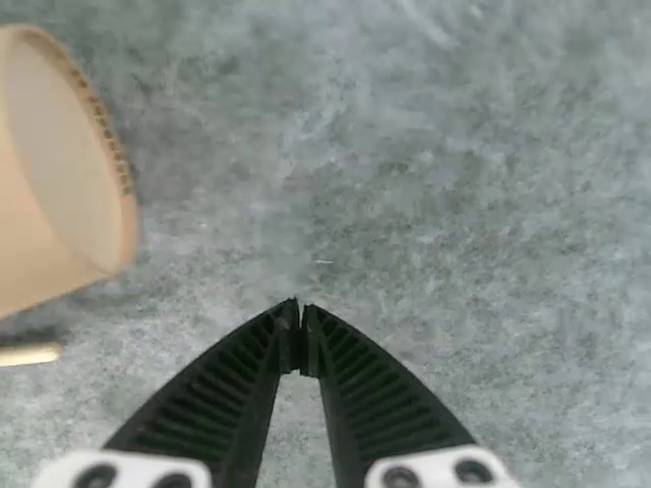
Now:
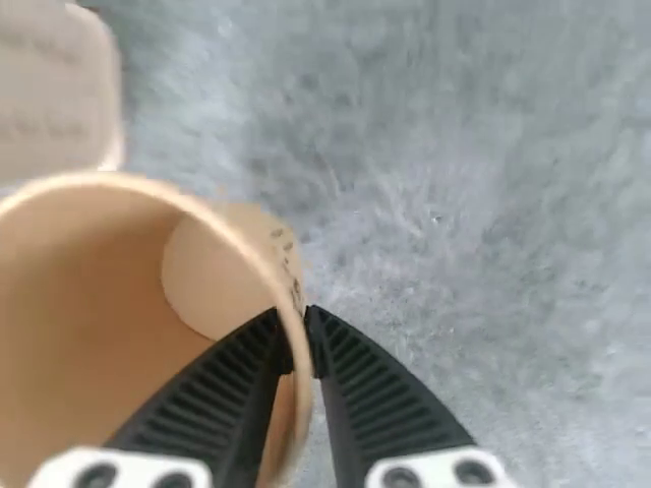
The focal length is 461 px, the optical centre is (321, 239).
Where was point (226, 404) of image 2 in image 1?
on the gripper
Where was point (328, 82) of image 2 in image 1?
out of view
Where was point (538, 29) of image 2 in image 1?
out of view
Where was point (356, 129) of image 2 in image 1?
out of view
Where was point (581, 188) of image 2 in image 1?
out of view
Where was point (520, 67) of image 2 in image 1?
out of view
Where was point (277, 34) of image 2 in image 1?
out of view
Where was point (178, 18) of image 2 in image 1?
out of view
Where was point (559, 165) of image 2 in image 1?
out of view
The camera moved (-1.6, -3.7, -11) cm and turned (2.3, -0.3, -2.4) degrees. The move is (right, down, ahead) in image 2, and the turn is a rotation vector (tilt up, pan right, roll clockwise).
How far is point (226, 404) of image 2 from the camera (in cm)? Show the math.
Match in image 1: it moves with the camera, so can't triangulate
Depth by eye ≈ 9.3 cm
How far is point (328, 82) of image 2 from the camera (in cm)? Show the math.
Match in image 1: out of view, so can't triangulate
Depth by eye ≈ 21.2 cm
